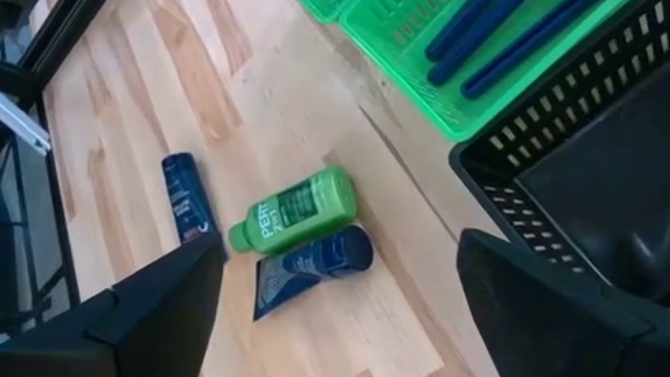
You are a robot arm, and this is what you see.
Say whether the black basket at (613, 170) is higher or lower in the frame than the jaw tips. higher
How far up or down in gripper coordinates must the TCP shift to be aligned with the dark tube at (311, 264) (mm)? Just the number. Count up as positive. -87
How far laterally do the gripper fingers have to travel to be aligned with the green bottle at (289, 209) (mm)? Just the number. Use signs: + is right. -22
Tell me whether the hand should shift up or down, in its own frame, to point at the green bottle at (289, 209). down
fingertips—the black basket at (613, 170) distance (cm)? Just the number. 17.5
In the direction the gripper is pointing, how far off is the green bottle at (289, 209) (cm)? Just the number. 17.6
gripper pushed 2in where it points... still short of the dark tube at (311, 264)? yes
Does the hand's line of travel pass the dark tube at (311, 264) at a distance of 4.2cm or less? no
